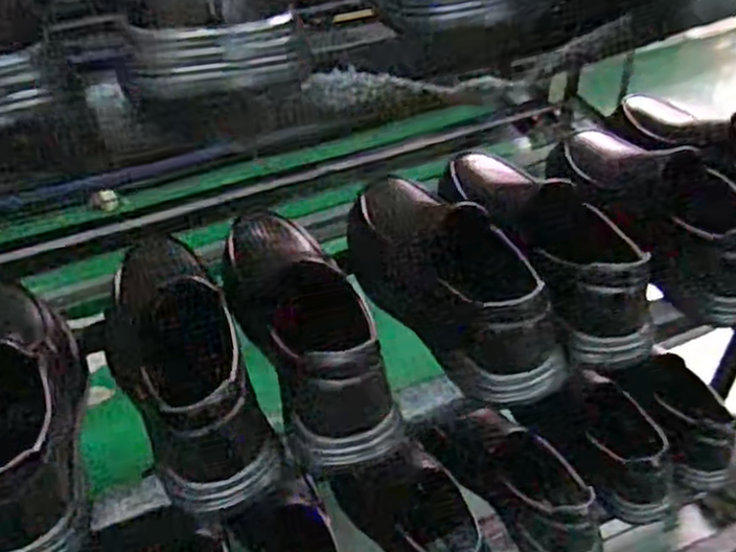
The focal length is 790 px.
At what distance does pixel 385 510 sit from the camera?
78.5 cm

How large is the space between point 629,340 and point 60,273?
44.2 centimetres

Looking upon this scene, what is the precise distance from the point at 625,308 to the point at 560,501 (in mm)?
291

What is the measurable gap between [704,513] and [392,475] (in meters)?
0.688

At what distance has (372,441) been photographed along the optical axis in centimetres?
54.4

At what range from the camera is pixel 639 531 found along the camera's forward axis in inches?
45.23

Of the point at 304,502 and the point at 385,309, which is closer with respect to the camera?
the point at 385,309

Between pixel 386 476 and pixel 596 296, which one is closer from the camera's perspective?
pixel 596 296

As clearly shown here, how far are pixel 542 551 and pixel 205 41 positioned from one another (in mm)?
640

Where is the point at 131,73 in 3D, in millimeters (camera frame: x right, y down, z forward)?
(-95, -81, 317)

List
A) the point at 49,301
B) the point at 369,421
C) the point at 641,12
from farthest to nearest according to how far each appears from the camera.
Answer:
the point at 49,301 → the point at 369,421 → the point at 641,12

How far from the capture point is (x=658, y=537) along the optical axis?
115.5 cm

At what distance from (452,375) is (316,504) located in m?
0.231

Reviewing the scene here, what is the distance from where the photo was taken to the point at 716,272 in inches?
25.22

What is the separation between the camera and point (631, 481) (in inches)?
31.93

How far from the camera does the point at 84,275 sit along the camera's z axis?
0.626 meters

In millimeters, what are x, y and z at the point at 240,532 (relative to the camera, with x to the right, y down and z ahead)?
(-121, 244, 751)

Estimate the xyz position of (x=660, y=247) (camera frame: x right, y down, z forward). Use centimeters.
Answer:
(24.8, -2.4, 66.9)

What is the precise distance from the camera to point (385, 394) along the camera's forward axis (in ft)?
1.787

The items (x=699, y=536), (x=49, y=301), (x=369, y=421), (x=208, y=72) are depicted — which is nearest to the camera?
(x=208, y=72)

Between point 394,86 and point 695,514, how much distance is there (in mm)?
1092

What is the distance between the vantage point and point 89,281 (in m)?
0.627

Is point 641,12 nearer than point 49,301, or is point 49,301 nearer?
point 641,12
